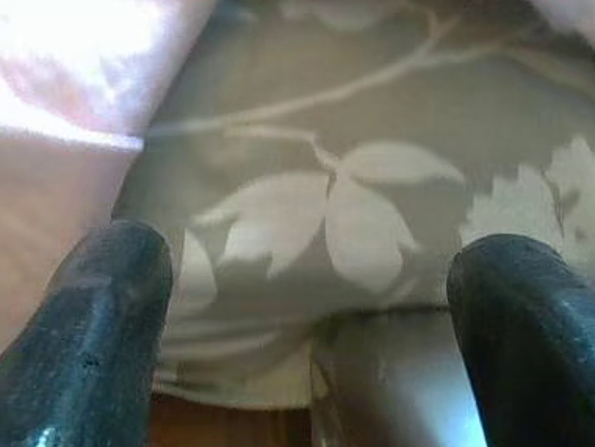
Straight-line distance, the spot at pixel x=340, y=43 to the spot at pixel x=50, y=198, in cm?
Estimated: 10.5cm.
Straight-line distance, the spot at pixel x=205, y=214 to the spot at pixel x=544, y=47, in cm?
Estimated: 12.7cm.
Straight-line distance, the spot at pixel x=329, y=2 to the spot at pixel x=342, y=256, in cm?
Estimated: 8.7cm.
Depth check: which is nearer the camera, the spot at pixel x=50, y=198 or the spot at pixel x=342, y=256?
The spot at pixel x=50, y=198.
